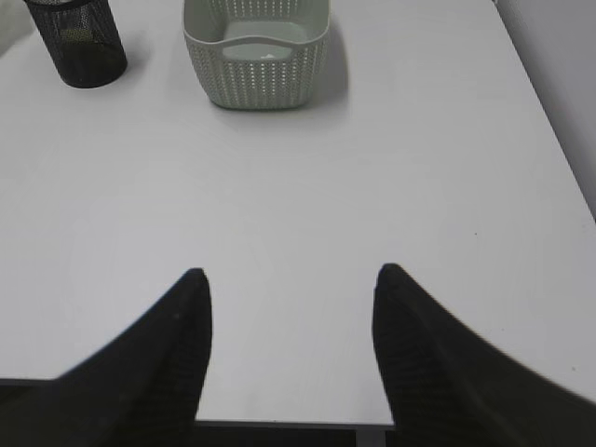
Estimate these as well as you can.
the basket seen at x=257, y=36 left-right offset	Left: 3 centimetres.
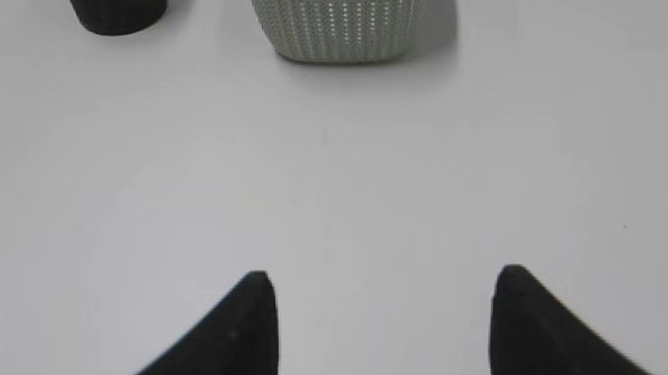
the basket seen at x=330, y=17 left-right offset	Left: 4 centimetres.
